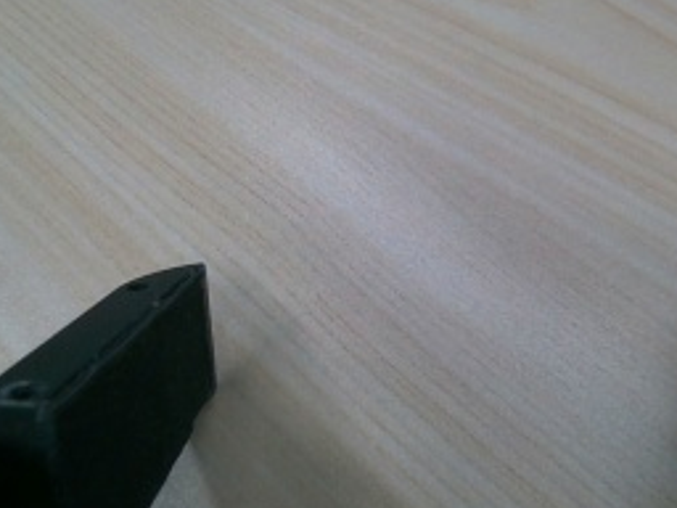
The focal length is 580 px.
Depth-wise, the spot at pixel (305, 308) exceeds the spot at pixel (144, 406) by 0.04 m.
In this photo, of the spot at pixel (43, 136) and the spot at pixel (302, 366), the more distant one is the spot at pixel (43, 136).
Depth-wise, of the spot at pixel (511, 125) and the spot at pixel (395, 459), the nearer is the spot at pixel (395, 459).
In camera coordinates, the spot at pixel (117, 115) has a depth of 0.13 m.
